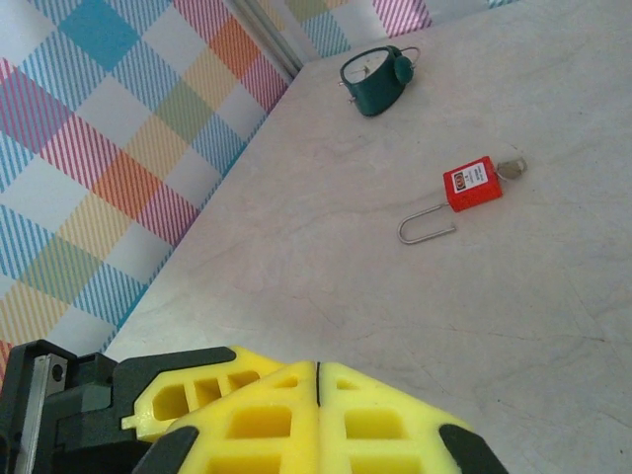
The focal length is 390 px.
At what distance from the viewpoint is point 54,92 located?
1.933 feet

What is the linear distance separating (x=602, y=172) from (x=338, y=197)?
27.4 cm

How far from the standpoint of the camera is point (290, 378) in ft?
0.269

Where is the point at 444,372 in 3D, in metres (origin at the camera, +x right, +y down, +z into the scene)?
(0.102, 0.103, 0.296)

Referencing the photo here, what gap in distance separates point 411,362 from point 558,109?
0.280m

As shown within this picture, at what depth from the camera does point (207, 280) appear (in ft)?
1.883

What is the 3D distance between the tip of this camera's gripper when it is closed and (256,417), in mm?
25

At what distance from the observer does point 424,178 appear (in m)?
0.427

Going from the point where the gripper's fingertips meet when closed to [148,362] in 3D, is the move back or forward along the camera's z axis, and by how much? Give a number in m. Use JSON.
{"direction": "forward", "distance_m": 0.037}

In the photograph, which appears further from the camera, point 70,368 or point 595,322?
point 595,322

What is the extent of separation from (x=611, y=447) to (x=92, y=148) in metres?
0.723

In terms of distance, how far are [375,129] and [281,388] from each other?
1.633 ft

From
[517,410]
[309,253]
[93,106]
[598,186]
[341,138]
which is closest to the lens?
[517,410]

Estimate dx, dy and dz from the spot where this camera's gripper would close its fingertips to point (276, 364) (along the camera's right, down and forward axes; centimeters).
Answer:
(-1.4, 1.0, 4.4)

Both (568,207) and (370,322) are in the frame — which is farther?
(370,322)

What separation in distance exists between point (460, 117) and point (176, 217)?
0.533 meters

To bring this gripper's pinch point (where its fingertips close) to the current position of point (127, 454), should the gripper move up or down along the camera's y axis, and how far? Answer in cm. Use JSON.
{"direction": "down", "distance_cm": 3.5}

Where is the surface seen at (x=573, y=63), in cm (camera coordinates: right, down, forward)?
(26.6, -17.7, 39.0)

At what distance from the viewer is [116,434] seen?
115mm

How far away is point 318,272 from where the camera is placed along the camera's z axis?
0.442 meters

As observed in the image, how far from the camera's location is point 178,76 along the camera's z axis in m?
0.710

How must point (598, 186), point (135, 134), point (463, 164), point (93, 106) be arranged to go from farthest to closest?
1. point (135, 134)
2. point (93, 106)
3. point (463, 164)
4. point (598, 186)

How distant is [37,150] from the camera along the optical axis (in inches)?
23.01

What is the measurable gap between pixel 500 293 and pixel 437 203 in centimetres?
12.1

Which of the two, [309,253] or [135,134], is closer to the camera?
[309,253]

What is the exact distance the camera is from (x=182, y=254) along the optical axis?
2.201ft

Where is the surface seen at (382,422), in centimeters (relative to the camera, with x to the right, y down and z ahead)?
(1.3, 3.4, 7.2)
